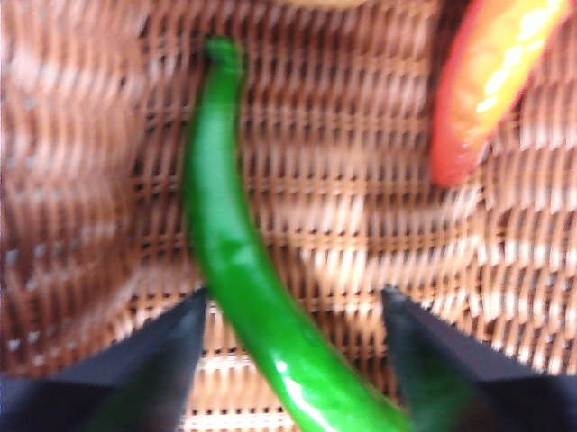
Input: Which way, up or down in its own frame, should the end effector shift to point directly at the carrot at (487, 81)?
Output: It's up.
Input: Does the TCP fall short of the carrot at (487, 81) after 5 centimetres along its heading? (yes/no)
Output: No
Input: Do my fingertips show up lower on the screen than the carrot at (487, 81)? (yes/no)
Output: Yes.
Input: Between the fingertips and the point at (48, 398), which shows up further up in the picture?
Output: In the picture, the fingertips appear further up.
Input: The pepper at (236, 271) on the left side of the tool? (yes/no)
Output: Yes
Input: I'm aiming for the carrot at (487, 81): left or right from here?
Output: Pretty sure it's right.
